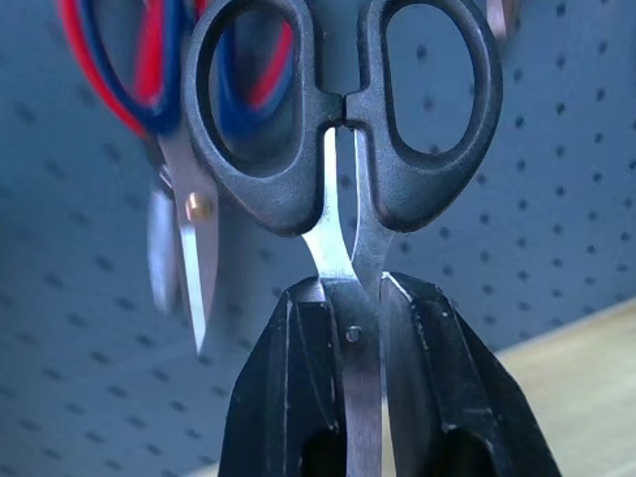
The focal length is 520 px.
### How far does the camera sit from pixel x=601, y=220?
31.4 centimetres

### For this photo, is pixel x=592, y=265 or pixel x=89, y=168 closer to the camera?
pixel x=89, y=168

### Need to know the nearer one: pixel x=128, y=114 or pixel x=145, y=402.
pixel x=128, y=114

### How far away does pixel x=587, y=432 sit from the point where this was shot?
27.8 centimetres

### Is pixel x=142, y=420 less than 20 centimetres from the camera? True or false?
false

### How much is the distance from pixel x=128, y=114 to pixel x=587, y=432?
28.2 centimetres

### If you measured straight from pixel x=89, y=168 to pixel x=601, y=220 with a ruler, what would you get?
28.8 centimetres

